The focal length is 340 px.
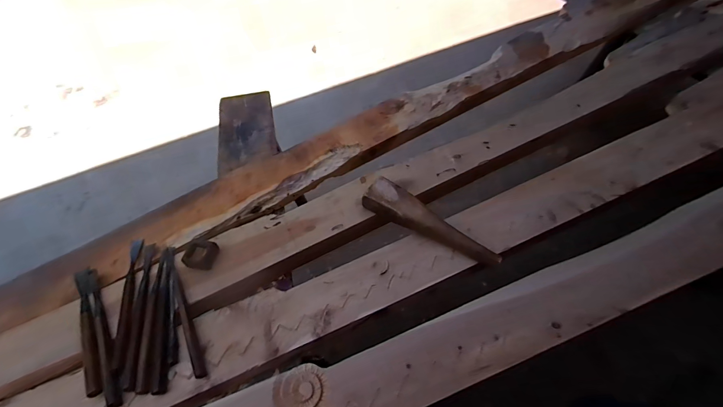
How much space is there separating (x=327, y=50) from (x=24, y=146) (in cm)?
169.0

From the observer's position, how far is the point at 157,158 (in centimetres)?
160.4

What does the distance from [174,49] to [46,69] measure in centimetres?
72.5

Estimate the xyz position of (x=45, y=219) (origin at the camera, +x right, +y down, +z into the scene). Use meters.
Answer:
(-1.356, 0.070, 1.469)

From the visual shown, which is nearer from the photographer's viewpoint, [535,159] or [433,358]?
[433,358]

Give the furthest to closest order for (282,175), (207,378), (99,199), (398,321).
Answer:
1. (99,199)
2. (398,321)
3. (282,175)
4. (207,378)

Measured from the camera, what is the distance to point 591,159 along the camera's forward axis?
82.1 cm

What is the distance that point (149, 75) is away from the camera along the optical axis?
214.8 centimetres

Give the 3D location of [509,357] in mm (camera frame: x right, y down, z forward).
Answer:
(235, 244, 542)

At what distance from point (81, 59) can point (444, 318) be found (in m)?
2.696

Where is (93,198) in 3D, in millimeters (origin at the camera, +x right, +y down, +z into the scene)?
(-1192, -22, 1521)

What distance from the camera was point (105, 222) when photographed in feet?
4.924

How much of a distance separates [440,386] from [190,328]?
1.348ft

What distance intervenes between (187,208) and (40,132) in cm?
169.8

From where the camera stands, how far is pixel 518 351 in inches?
21.63

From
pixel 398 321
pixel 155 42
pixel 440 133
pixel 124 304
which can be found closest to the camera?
pixel 124 304

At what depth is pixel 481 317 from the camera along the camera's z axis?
575mm

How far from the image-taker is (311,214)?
699mm

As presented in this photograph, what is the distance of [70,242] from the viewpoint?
143.1cm

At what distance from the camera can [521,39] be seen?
3.537ft

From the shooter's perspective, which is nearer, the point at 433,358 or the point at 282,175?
the point at 433,358

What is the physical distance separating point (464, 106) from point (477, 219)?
1.234 feet

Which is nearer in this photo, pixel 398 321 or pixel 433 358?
pixel 433 358
